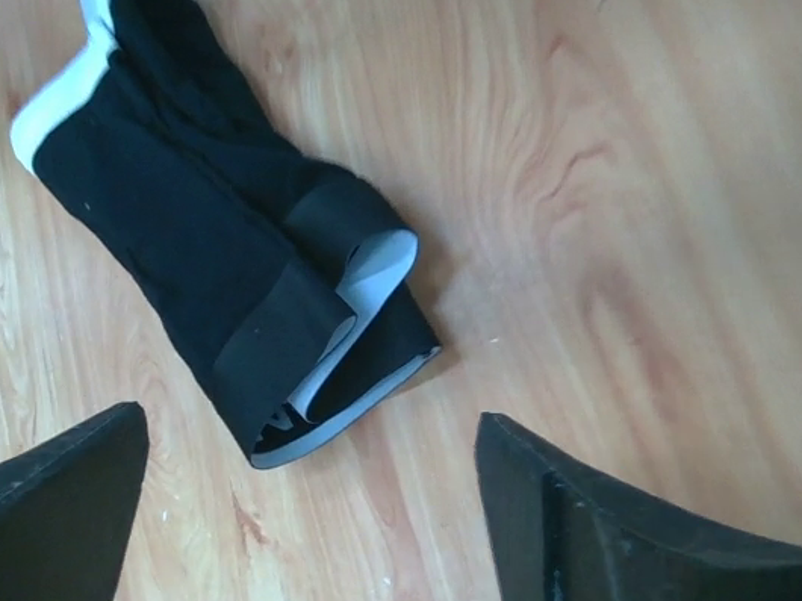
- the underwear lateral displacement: 0.02 metres to the left
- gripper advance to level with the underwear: 0.09 metres
